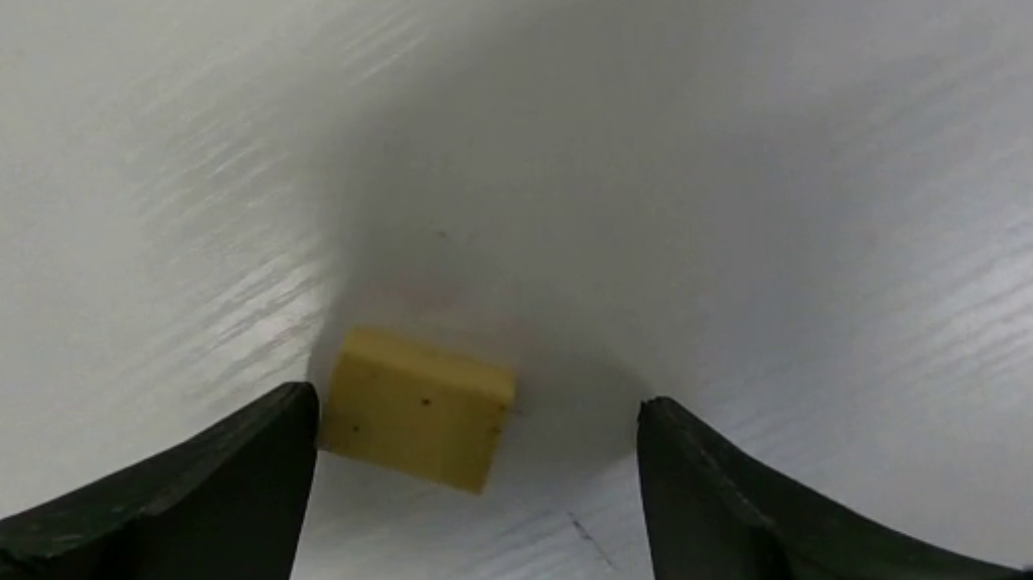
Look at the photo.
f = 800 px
With the gripper opened to 2 inches, will the small tan eraser fit between the fingers?
[1] No [2] Yes
Answer: 2
